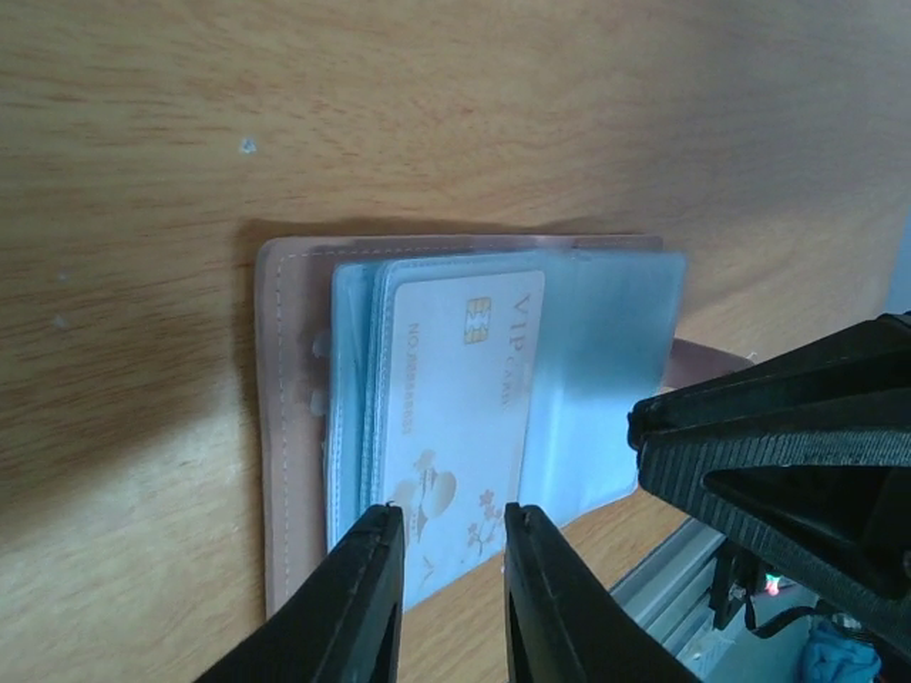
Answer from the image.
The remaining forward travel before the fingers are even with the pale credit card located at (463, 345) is 0.05 meters.
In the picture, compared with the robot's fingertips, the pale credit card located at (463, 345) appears higher.
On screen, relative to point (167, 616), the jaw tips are higher.
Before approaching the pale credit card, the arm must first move 0.00 meters to the right and 0.01 meters up.
